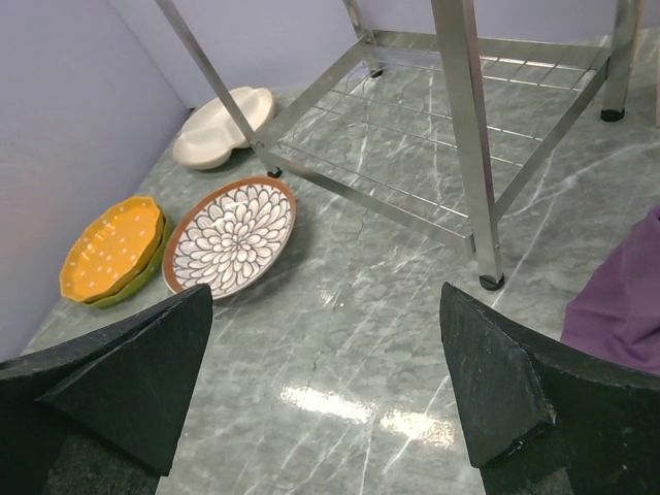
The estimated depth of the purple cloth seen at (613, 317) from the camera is 13 in.
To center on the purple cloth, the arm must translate right.
